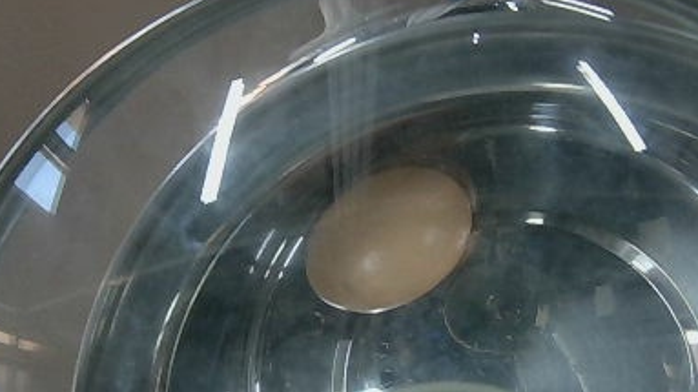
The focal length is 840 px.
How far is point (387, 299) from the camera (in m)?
0.278
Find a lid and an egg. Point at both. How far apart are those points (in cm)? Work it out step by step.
Lid: pixel (531, 170), depth ≈ 26.2 cm
Egg: pixel (389, 239), depth ≈ 27.0 cm
Offset across the image ≈ 4.9 cm
Depth offset = 27.0 - 26.2 = 0.8 cm
Total distance = sqrt(offset across the image^2 + depth offset^2) = sqrt(4.9^2 + 0.8^2) = 5.0 cm
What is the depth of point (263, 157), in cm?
23.9
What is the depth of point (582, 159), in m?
0.253
